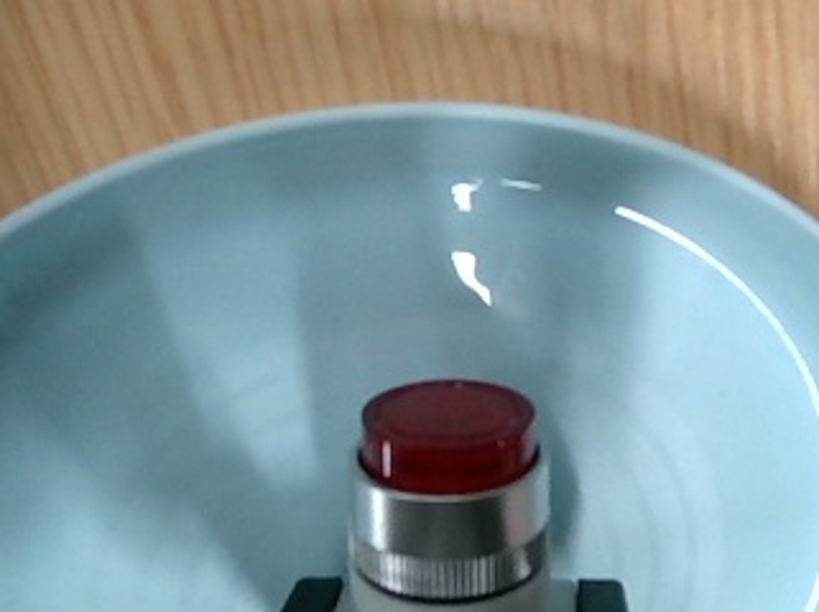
Would the red button go between two walls 0.89 centimetres apart? (Y/N)
N.

Need depth of the red button from the camera. Use cm.
Around 12.5 centimetres.

